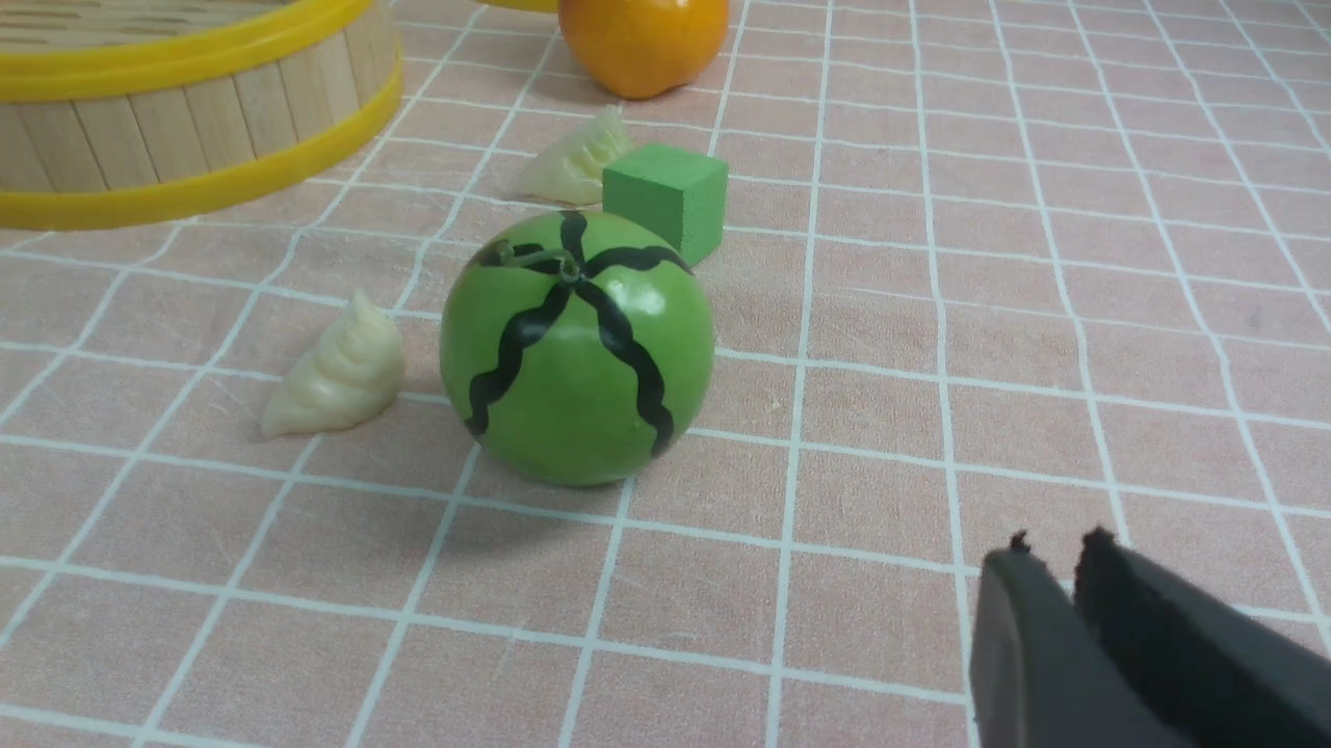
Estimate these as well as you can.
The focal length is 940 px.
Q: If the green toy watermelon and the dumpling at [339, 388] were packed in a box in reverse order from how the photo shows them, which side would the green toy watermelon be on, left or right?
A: left
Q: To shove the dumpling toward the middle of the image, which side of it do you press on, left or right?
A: left
